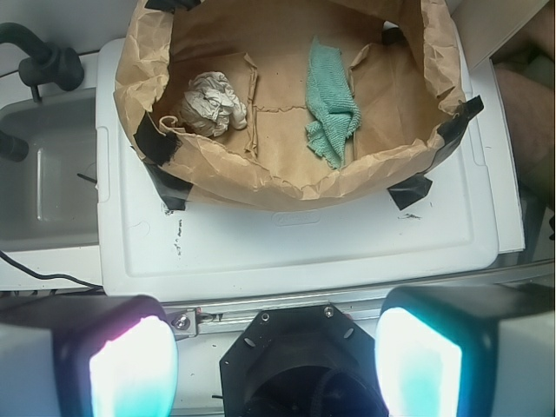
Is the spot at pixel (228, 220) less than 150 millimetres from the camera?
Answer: No
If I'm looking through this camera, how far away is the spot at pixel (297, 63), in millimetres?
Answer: About 301 millimetres from the camera.
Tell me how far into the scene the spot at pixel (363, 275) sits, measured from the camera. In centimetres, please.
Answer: Somewhere near 29.5 centimetres.
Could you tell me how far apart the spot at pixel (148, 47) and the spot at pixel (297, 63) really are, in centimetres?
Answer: Roughly 16.3 centimetres in a straight line.
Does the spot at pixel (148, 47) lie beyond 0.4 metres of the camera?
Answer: No
